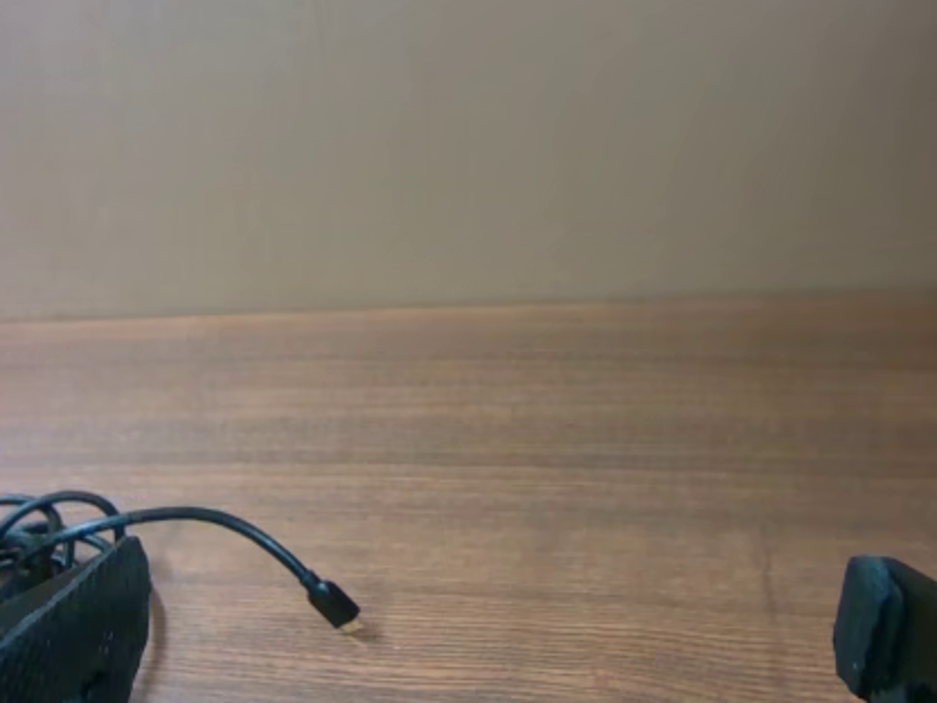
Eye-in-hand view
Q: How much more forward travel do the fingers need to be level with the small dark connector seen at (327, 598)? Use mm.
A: About 169 mm.
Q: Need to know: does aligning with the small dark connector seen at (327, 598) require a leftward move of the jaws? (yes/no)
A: Yes.
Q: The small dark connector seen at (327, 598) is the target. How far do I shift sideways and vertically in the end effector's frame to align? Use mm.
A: 79 mm left, then 172 mm down.
